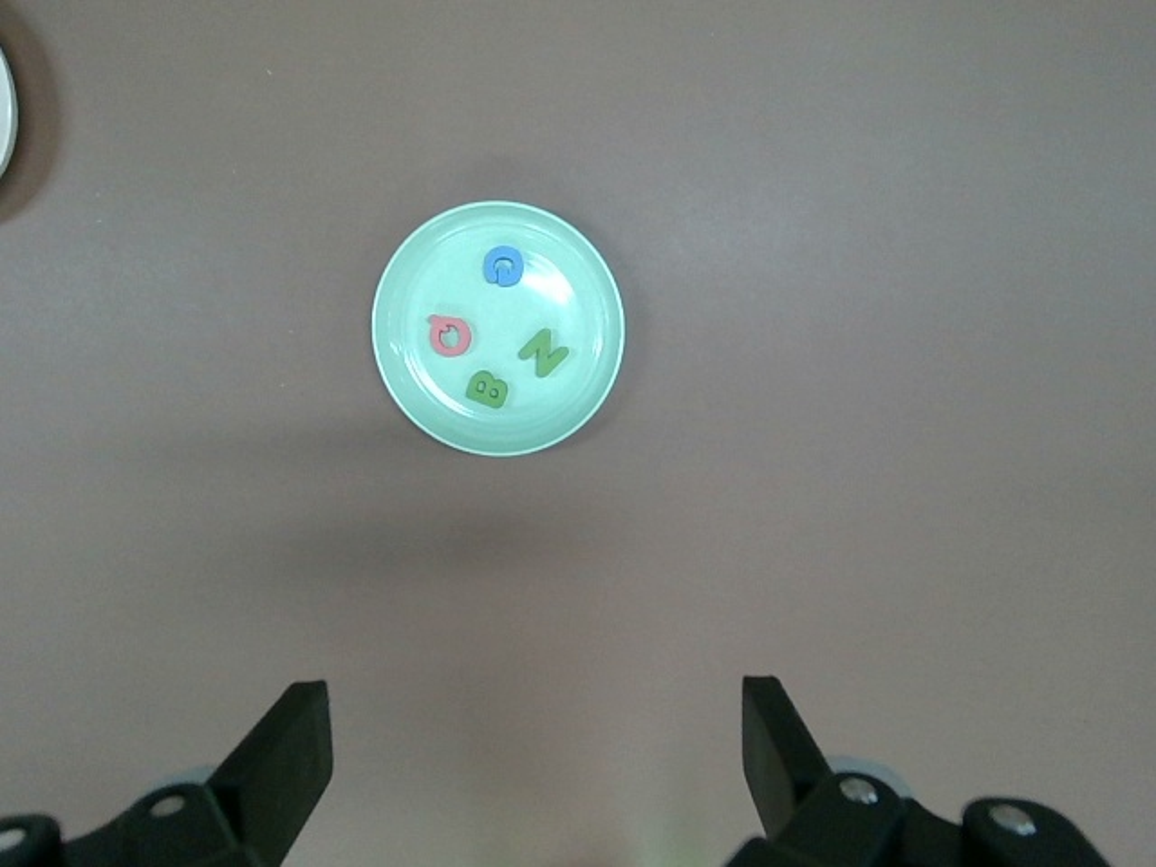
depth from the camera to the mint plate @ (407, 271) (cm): 55.1
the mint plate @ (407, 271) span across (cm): 20.0
